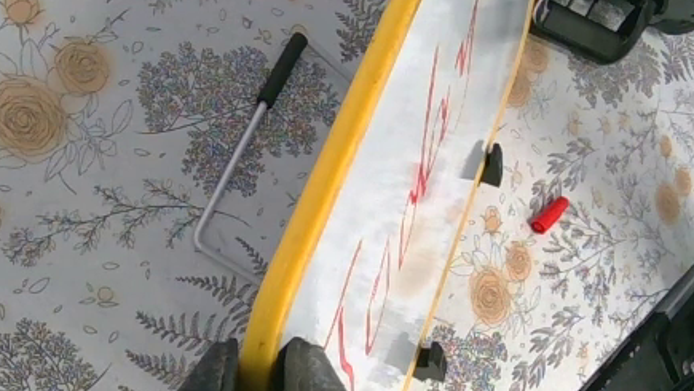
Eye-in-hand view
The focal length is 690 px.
### Suppose you drive the end effector forward by 10 centimeters. Would you still come up short of the black handle at (297, 43)? True or false?
True

### I want to know the distance between the gripper fingertips and the red marker at (551, 214).
43.0 centimeters

### How big is the sideways gap from the hand to the black handle at (297, 43), and which way?
1.3 centimeters right

